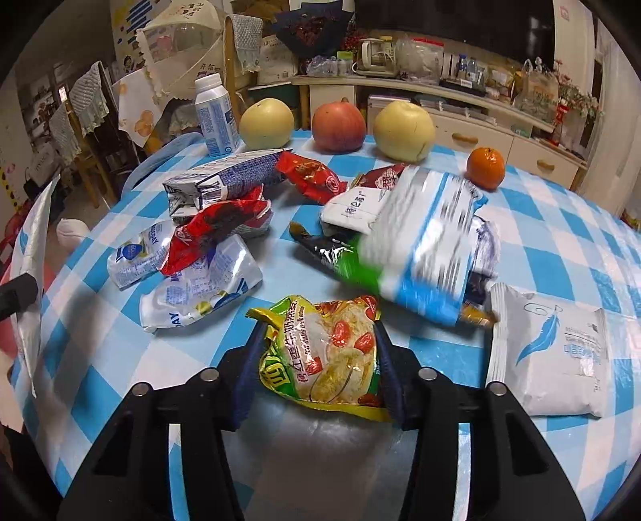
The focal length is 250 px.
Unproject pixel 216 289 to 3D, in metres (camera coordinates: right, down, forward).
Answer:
(-0.067, 0.015, 0.144)

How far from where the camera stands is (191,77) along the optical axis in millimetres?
823

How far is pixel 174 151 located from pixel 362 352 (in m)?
0.510

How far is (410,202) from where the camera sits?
0.441 feet

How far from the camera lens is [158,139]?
1.032 meters

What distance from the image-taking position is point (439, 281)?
0.120 meters

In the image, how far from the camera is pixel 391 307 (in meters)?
0.153

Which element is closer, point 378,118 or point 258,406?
point 258,406

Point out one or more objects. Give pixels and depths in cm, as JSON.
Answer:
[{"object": "blurred blue-white bag", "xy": [433, 240], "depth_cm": 12.4}, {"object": "crushed carton", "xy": [224, 180], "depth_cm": 16.9}, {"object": "yellow-green snack wrapper", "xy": [324, 353], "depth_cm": 10.0}, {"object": "TV cabinet", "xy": [461, 104], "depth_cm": 93.4}, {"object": "red apple", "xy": [339, 126], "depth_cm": 27.2}, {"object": "tangerine", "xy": [485, 167], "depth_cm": 22.3}]

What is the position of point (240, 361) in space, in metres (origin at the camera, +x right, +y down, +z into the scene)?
(-0.031, 0.037, 0.085)

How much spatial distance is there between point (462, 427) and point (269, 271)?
0.543ft

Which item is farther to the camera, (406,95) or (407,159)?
(406,95)

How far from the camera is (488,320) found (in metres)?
0.126

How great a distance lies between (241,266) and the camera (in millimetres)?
145

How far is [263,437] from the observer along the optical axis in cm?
10.5

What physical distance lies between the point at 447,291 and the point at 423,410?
7.3 centimetres

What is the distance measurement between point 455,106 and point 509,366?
1355 mm

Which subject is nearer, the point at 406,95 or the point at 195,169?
the point at 195,169
